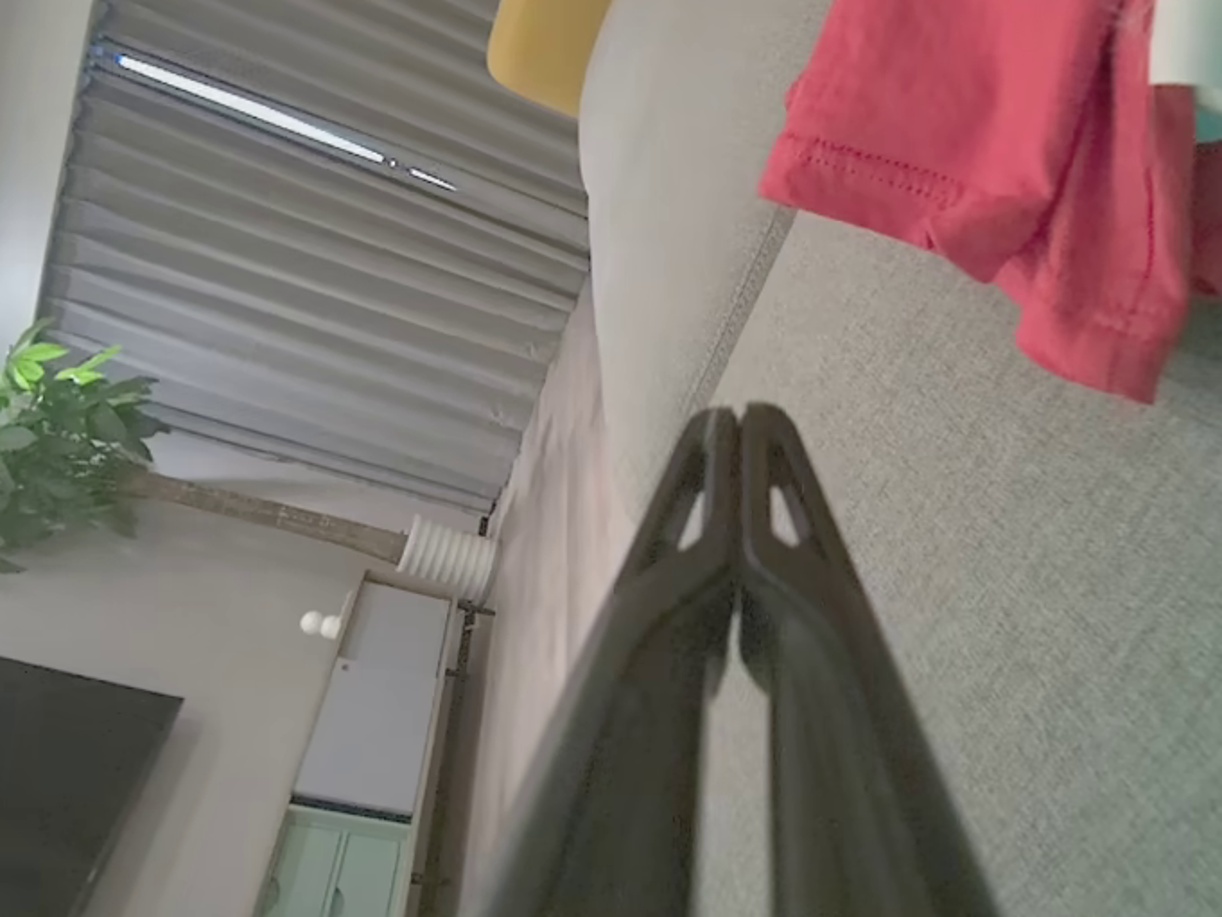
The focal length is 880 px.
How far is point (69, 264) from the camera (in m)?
3.554
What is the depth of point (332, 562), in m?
3.456
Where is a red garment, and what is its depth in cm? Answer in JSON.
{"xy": [987, 142], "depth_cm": 18.7}
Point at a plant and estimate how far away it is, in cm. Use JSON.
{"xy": [47, 429], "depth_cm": 293.2}
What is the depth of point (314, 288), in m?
3.730
